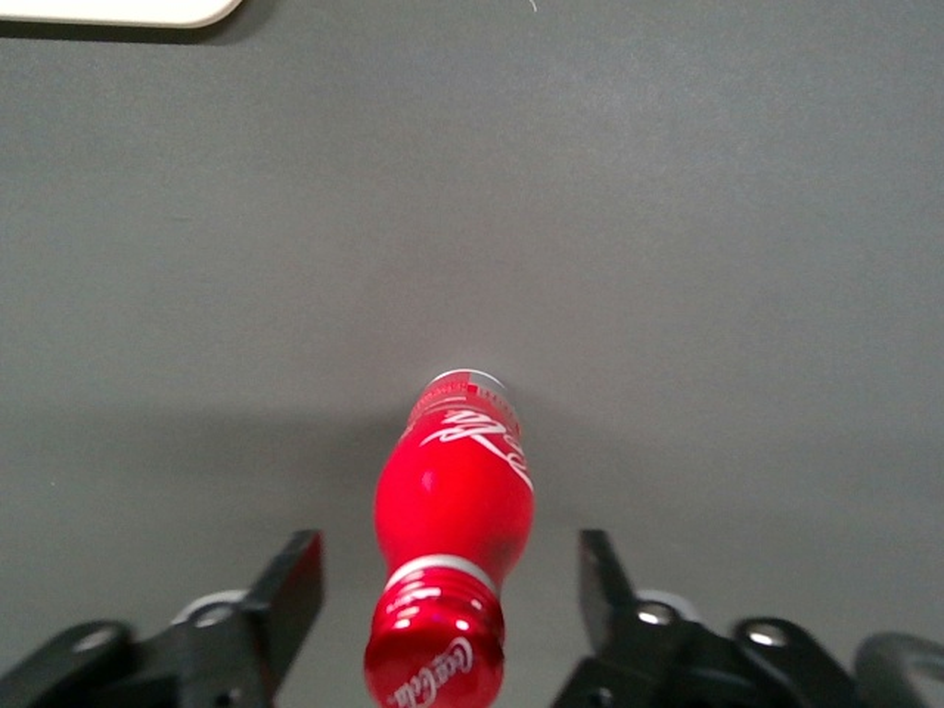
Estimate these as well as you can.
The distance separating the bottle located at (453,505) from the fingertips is 0.8 in.
